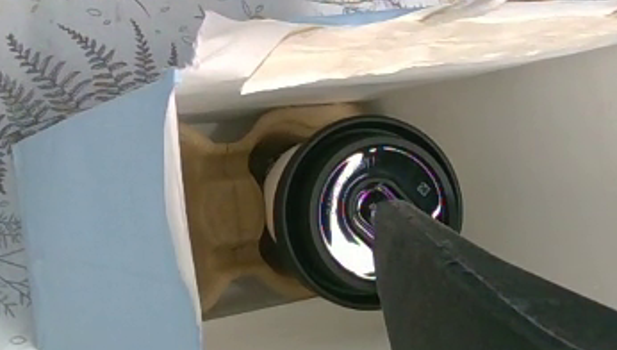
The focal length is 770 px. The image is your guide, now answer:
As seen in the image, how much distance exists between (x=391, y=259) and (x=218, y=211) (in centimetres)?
28.0

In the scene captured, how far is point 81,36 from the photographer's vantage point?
1.375ft

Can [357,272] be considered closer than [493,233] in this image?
Yes

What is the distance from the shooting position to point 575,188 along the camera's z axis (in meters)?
0.342

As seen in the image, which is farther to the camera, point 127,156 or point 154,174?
point 127,156

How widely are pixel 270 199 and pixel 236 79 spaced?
183 millimetres

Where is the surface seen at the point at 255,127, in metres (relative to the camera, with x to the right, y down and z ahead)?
(-0.030, -0.026, 0.426)

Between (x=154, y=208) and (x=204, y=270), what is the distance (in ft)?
0.736

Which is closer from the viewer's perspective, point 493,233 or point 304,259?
point 304,259

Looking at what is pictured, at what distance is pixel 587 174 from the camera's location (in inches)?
13.17

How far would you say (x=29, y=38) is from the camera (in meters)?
0.405

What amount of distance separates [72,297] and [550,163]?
0.210m

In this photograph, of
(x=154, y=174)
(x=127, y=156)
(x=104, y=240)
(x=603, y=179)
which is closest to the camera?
(x=154, y=174)

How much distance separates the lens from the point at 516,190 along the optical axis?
0.369 metres

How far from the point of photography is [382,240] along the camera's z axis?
149 mm

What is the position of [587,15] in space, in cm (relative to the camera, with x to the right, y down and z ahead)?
(8.2, -4.8, 23.9)

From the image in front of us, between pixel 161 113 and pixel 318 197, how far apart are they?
170 millimetres

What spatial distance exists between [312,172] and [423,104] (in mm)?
93

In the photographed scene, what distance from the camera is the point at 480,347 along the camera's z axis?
101 millimetres

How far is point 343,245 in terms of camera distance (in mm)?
351

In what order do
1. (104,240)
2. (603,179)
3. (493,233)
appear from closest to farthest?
(104,240), (603,179), (493,233)

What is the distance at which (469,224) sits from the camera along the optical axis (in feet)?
1.317

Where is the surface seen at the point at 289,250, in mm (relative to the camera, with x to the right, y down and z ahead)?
(-10, 34, 355)
